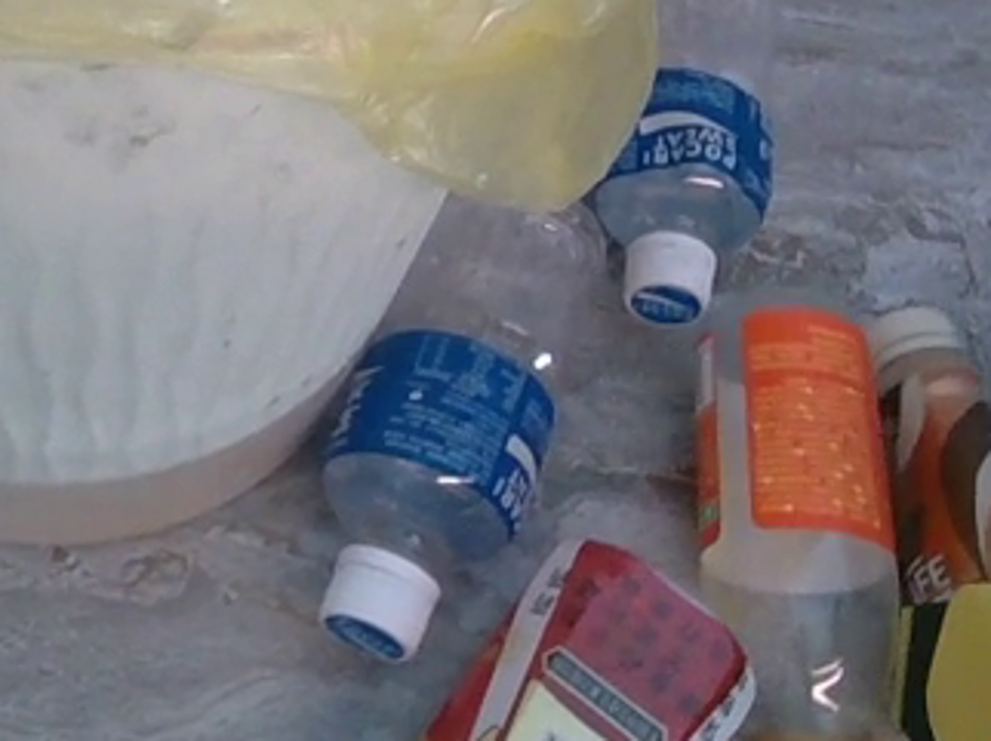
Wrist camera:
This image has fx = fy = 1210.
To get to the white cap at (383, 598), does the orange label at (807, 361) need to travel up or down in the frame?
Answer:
Down
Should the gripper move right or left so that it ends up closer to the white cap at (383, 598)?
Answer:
Right
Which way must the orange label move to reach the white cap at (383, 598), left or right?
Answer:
Left
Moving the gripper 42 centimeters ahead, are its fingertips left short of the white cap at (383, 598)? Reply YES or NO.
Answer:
NO
